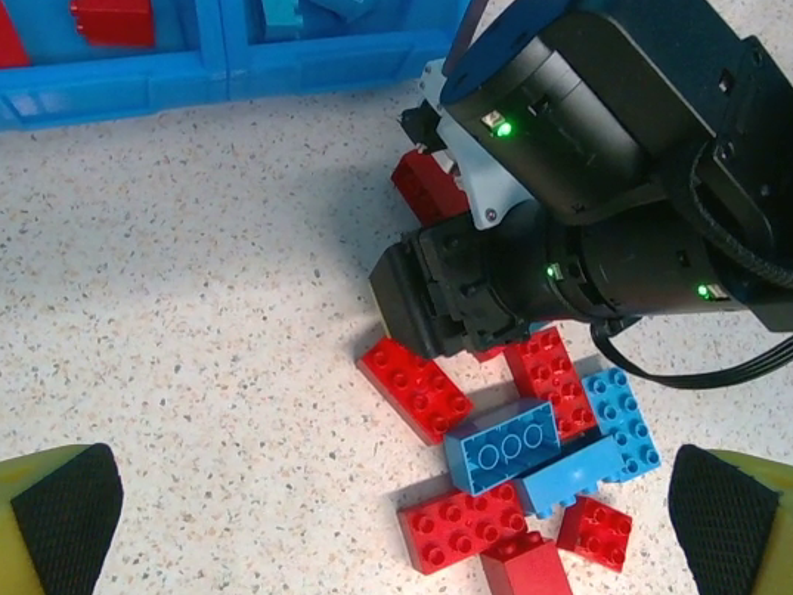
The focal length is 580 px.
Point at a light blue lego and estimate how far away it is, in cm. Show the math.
Location: (555, 485)
Edges: (561, 459), (578, 493)
Apparent size = sqrt((578 - 561)^2 + (493 - 459)^2) = 38 px
True size ≈ 2.1 cm
Distance from the camera = focal length * true size / apparent size = 580 * 2.1 / 38 = 32.1 cm
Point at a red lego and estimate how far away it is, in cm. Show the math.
Location: (454, 526)
Edges: (407, 545), (519, 503)
Apparent size = sqrt((519 - 407)^2 + (545 - 503)^2) = 120 px
True size ≈ 6.5 cm
Distance from the camera = focal length * true size / apparent size = 580 * 6.5 / 120 = 31.4 cm
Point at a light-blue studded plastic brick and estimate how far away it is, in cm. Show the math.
Location: (510, 440)
Edges: (487, 412), (517, 476)
Apparent size = sqrt((517 - 487)^2 + (476 - 412)^2) = 71 px
True size ≈ 3.7 cm
Distance from the camera = focal length * true size / apparent size = 580 * 3.7 / 71 = 30.2 cm
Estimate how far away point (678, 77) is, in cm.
14.4
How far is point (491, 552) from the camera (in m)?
0.306
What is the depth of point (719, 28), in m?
0.158
